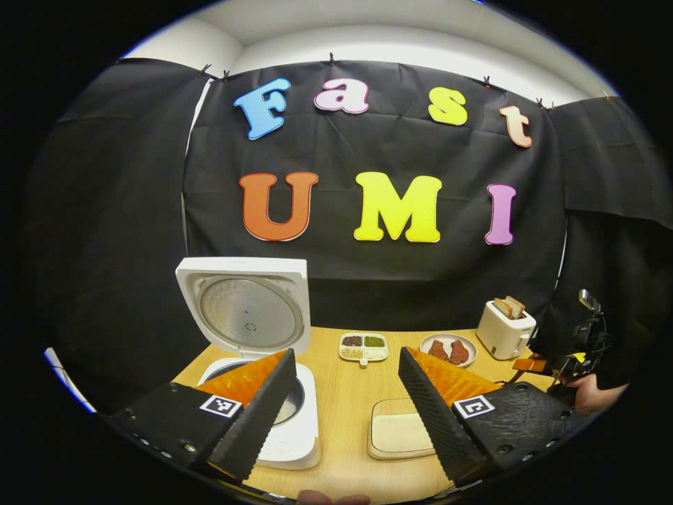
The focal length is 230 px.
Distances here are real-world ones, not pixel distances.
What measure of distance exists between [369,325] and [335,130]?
91.1cm

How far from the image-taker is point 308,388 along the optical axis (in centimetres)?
33.1

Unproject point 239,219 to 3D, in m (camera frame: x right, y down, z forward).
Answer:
(-0.391, -0.151, 0.831)

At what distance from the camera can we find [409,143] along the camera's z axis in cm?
73.3

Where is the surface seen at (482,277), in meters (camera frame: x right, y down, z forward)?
(0.611, 0.119, 0.791)

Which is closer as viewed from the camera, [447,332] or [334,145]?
[447,332]

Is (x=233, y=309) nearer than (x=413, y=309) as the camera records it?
Yes

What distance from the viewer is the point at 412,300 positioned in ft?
2.830

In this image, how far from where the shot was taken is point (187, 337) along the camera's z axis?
2.537ft

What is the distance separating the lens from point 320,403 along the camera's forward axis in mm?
413

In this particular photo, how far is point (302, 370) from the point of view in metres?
0.386

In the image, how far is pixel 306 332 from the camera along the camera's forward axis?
383mm

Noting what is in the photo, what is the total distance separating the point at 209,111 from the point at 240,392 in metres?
1.166

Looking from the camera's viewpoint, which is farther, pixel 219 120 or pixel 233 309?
pixel 219 120

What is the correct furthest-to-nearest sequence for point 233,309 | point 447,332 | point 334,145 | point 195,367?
point 334,145, point 447,332, point 195,367, point 233,309

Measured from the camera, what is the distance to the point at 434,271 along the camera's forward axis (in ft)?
2.696

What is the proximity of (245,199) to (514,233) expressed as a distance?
3.696ft

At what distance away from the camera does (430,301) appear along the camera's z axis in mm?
856

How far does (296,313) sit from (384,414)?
31.1 centimetres

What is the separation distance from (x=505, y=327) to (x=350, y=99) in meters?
1.056

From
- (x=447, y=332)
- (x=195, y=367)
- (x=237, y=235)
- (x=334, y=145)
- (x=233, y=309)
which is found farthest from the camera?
(x=237, y=235)

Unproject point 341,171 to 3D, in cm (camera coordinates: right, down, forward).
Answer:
(1.5, -34.2, 78.4)

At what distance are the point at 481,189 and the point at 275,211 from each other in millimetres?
827
